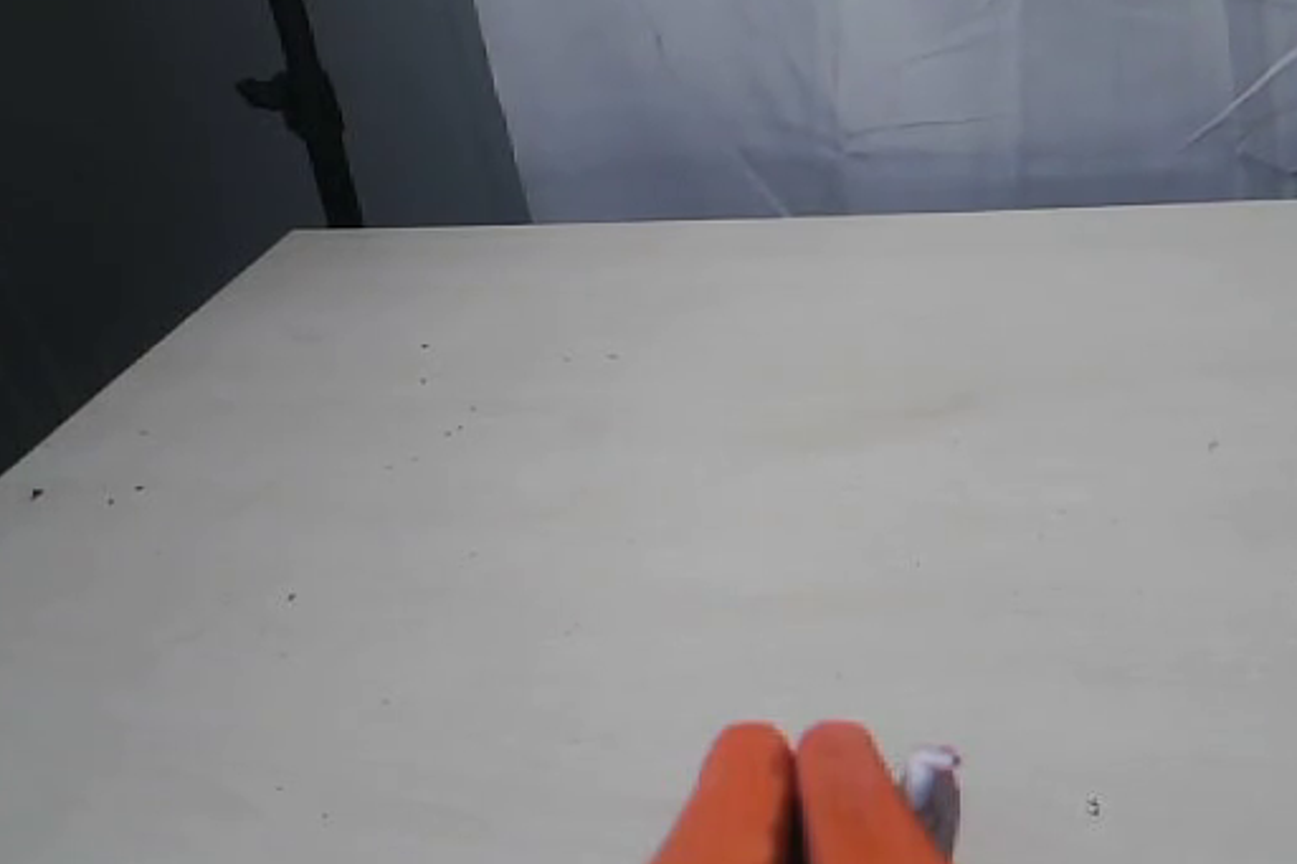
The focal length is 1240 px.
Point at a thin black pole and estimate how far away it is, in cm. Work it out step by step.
Location: (305, 79)
Edge pixels: (246, 102), (329, 76)
Apparent size = sqrt((329 - 246)^2 + (102 - 76)^2) = 87 px
True size ≈ 5.1 cm
Depth = focal length * true size / apparent size = 1240 * 5.1 / 87 = 72.7 cm
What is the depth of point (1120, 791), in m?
0.329
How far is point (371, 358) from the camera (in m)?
0.576
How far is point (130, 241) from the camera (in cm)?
80.3
